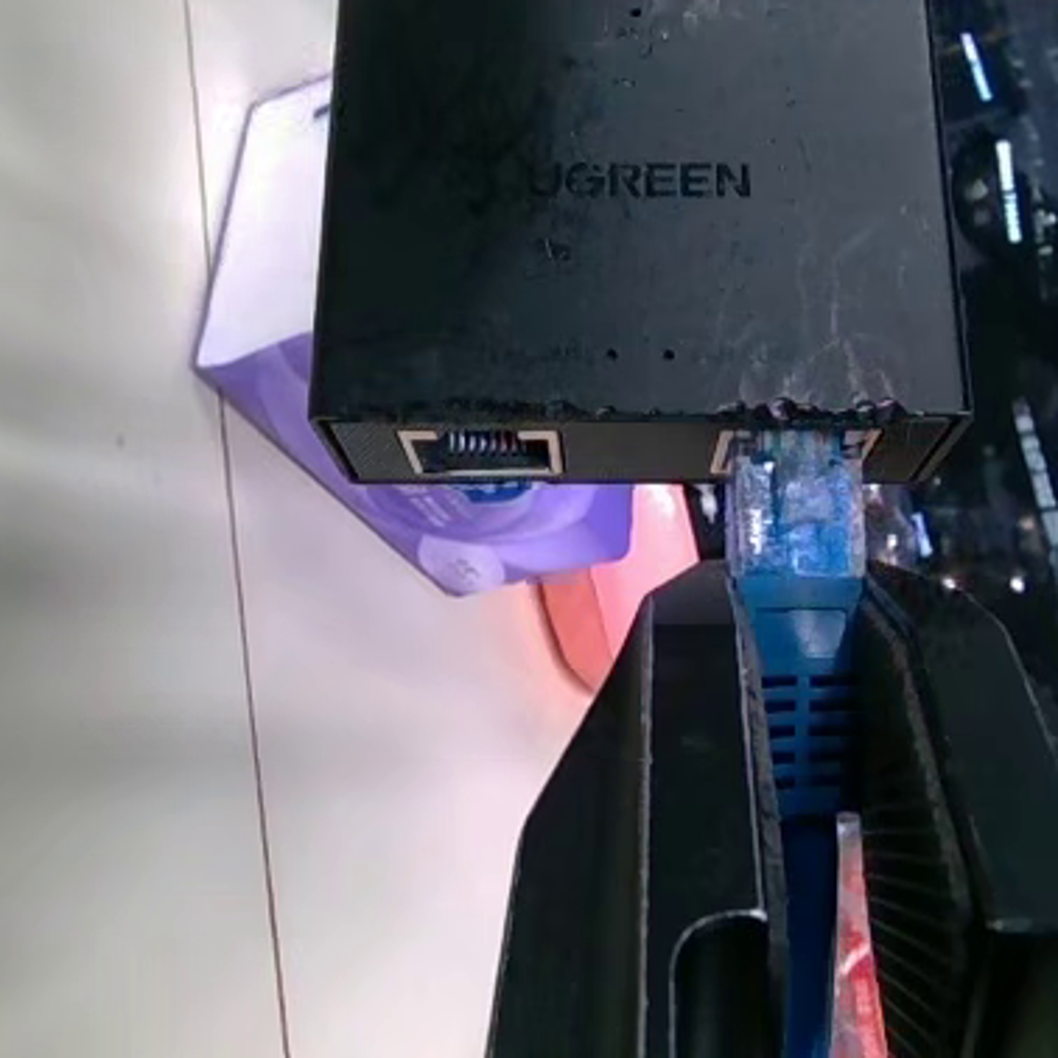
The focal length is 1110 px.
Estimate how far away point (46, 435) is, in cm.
22.3
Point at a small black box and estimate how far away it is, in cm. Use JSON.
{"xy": [636, 228], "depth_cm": 9.7}
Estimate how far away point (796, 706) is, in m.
0.089
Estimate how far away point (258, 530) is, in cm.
28.6
